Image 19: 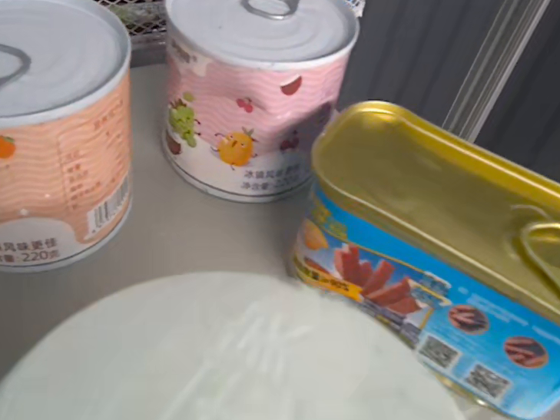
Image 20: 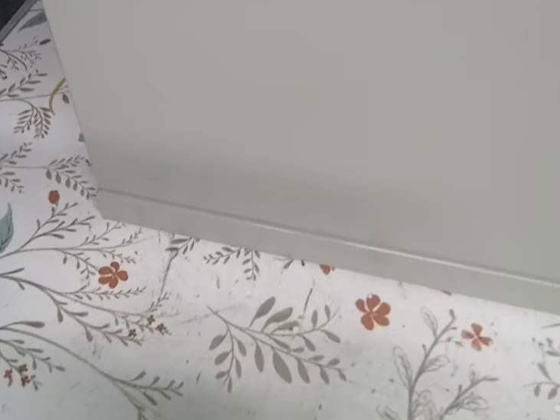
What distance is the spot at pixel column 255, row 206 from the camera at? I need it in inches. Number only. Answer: 10
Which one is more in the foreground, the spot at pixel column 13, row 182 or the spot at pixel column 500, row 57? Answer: spot at pixel column 500, row 57
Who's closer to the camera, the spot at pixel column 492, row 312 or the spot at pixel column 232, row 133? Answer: spot at pixel column 232, row 133
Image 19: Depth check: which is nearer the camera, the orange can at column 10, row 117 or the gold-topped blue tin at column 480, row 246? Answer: orange can
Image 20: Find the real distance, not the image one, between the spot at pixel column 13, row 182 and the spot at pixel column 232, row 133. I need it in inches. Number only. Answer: 6
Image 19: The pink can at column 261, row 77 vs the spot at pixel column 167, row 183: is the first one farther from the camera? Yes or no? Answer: No.
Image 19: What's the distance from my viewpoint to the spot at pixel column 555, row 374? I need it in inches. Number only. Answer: 6
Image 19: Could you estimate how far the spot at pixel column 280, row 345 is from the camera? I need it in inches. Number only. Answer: 3
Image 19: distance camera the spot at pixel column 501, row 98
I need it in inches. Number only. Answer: 30
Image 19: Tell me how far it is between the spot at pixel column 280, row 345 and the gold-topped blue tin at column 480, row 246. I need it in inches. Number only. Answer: 4
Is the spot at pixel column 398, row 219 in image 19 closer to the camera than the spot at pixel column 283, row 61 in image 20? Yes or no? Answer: Yes.
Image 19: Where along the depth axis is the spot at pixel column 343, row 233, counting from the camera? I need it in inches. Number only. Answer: 6
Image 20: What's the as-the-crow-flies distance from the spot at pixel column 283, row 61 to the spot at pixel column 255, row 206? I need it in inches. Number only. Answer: 3
